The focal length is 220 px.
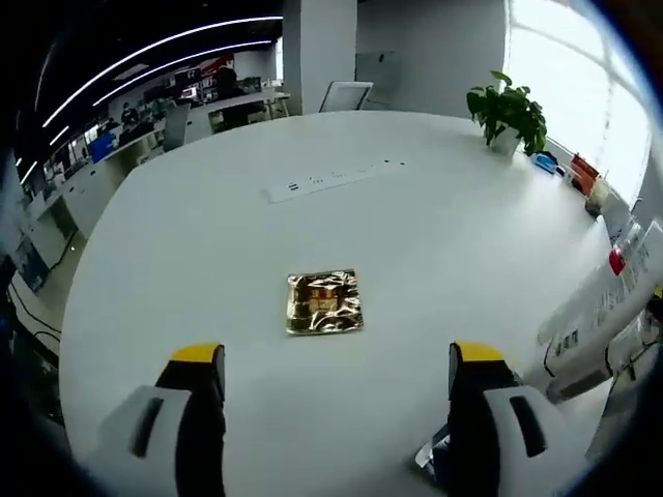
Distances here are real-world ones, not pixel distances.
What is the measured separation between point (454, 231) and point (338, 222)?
0.514ft

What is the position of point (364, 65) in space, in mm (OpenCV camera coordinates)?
(437, -2827, 2507)

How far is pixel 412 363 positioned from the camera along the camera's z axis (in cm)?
14.8

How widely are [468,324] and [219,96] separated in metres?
4.244

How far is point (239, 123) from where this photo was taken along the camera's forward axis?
2.657 m

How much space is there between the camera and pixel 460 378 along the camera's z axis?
6.6 cm

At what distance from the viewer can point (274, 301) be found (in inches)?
7.43

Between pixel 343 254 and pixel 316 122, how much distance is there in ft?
2.016

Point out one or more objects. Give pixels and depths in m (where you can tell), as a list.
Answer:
- potted plant (508, 106)
- white tube (597, 304)
- gold foil sachet (325, 302): 0.189 m

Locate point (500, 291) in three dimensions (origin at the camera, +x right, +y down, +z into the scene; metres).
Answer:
(0.187, 0.050, 0.193)

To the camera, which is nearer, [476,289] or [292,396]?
[292,396]

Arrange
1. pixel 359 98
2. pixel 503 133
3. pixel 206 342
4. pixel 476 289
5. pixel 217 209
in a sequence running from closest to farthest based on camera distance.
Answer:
pixel 206 342 → pixel 476 289 → pixel 217 209 → pixel 503 133 → pixel 359 98

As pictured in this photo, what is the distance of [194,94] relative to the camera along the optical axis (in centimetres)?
286.8

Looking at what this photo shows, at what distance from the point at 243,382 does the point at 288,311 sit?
7.4 centimetres

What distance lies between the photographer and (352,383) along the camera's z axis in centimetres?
13.9

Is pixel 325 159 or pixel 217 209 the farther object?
pixel 325 159

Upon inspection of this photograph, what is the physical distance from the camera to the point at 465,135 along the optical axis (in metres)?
0.733

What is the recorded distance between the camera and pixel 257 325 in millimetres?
171
